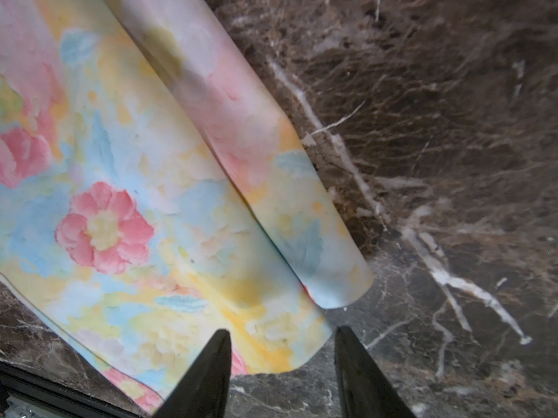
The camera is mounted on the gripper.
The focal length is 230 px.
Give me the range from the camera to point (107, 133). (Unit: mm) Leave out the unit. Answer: 96
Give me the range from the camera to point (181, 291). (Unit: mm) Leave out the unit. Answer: 120
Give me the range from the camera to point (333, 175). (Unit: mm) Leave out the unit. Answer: 109
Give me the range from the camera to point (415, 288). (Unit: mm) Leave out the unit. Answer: 117
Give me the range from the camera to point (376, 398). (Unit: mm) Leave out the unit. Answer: 60
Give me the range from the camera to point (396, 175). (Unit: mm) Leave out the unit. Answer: 102
